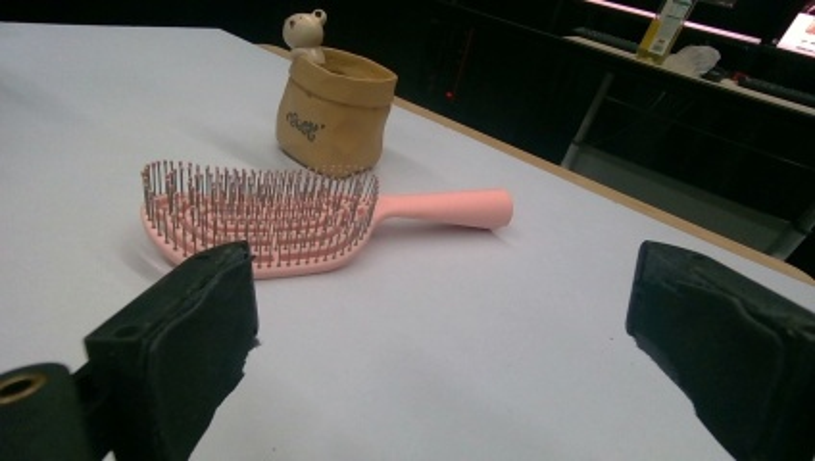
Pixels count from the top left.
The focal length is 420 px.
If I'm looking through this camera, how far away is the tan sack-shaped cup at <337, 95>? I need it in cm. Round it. 28 cm
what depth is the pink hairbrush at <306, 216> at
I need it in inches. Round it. 9 in
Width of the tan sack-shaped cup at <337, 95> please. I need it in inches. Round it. 3 in
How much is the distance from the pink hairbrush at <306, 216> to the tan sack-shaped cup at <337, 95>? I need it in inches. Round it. 4 in
